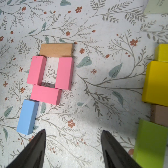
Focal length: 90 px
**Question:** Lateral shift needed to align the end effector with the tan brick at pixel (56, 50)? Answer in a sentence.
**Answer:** Measured left/right from the fingertips, the tan brick at pixel (56, 50) sits 4 cm left.

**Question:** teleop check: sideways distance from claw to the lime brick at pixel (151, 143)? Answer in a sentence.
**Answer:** I need to move sideways to line up with the lime brick at pixel (151, 143), and the move is 10 cm right.

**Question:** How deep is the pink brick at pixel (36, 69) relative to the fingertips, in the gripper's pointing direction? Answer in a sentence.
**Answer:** Looking down the gripper's axis, the fingertips are behind the pink brick at pixel (36, 69) by 13 cm.

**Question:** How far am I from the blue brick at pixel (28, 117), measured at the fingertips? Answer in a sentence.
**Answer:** The blue brick at pixel (28, 117) lies roughly 13 cm from the fingertips.

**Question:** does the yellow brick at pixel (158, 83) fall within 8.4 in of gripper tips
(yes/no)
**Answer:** yes

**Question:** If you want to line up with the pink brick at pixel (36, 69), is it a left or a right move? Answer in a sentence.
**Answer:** Relative to my fingers, the pink brick at pixel (36, 69) is on my left.

